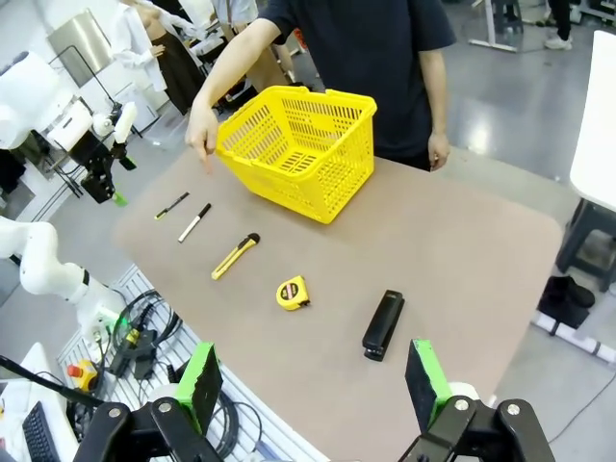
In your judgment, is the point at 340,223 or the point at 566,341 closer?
the point at 340,223

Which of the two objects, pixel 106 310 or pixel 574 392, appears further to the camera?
pixel 574 392

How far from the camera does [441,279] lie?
599 millimetres

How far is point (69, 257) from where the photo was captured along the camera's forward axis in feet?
9.145

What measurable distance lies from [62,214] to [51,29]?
7.226 feet

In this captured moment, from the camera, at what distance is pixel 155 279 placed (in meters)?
0.855

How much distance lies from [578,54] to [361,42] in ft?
10.394

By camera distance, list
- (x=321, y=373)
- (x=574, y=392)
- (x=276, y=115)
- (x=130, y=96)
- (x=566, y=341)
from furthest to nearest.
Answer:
(x=130, y=96)
(x=566, y=341)
(x=574, y=392)
(x=276, y=115)
(x=321, y=373)

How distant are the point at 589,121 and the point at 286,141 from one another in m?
0.877

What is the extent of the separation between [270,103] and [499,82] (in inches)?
94.30

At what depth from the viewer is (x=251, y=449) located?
654mm

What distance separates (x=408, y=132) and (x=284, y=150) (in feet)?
1.158

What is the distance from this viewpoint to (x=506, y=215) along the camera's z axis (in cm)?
62.5

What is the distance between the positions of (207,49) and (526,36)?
324.4cm

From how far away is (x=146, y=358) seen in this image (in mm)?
873

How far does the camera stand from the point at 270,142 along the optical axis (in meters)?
0.916

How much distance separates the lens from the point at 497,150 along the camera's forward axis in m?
1.948

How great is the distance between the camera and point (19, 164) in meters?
2.897

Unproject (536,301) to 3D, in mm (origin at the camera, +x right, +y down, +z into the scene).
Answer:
(392, 107, 506)

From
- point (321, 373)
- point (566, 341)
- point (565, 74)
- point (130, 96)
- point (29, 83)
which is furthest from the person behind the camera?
point (130, 96)

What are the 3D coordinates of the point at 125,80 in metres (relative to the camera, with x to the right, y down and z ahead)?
(-2.217, -1.932, 3.527)

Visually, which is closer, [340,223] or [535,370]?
[340,223]

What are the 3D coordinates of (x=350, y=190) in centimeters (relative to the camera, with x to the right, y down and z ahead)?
(9.2, -10.8, 75.4)
